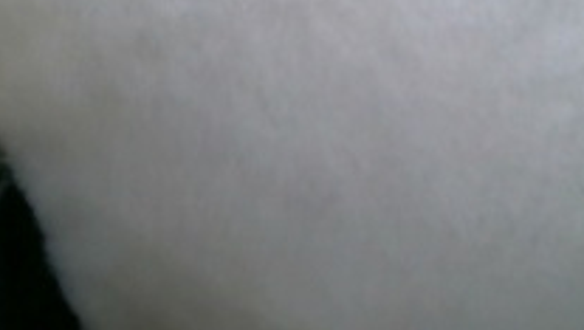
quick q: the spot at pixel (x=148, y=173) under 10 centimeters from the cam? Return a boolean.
True
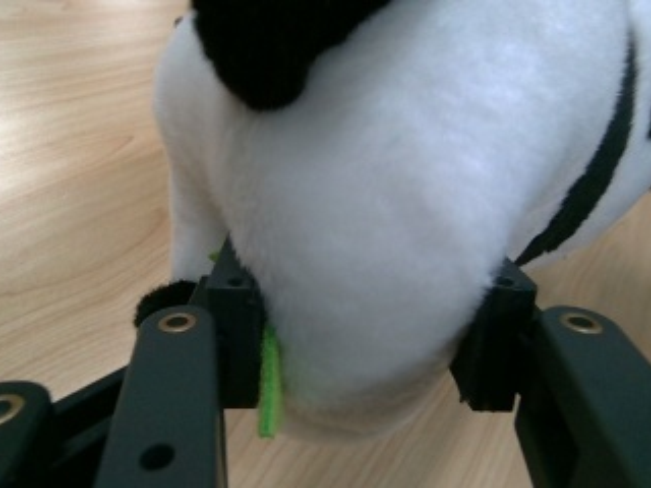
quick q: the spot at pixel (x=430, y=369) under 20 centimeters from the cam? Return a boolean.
True
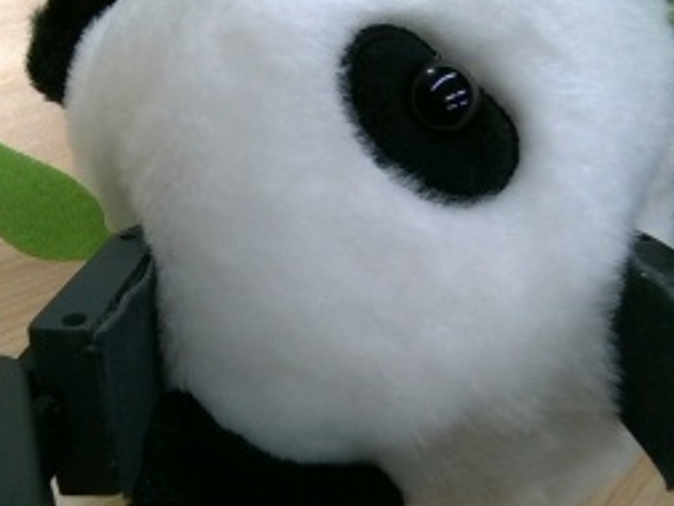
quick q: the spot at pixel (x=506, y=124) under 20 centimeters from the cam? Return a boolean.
True
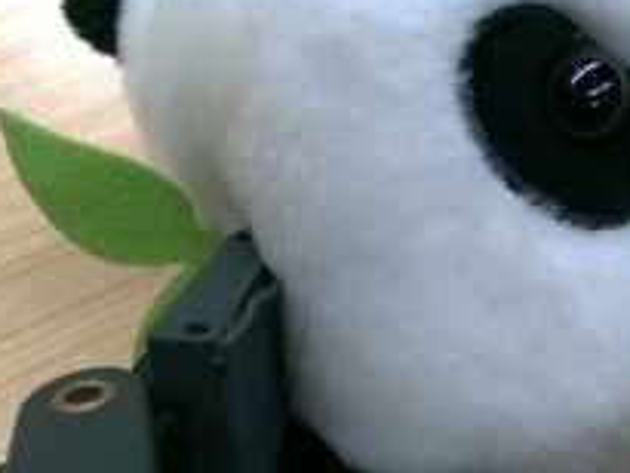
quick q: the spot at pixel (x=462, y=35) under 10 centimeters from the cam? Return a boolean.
True
